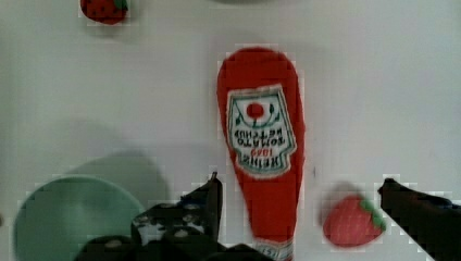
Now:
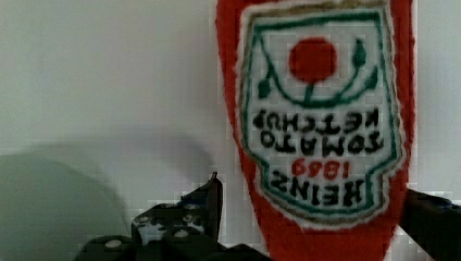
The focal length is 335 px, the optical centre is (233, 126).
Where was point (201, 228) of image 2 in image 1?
on the gripper
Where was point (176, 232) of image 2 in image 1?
on the gripper
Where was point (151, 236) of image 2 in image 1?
on the gripper
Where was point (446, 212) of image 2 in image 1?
on the gripper
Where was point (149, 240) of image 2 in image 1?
on the gripper
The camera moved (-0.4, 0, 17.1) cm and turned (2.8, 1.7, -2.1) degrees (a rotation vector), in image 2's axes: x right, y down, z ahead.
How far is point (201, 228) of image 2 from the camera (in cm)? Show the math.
In image 1: it moves with the camera, so can't triangulate
Estimated depth ≈ 10.9 cm
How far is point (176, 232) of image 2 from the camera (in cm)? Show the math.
In image 1: it moves with the camera, so can't triangulate
Estimated depth ≈ 10.3 cm
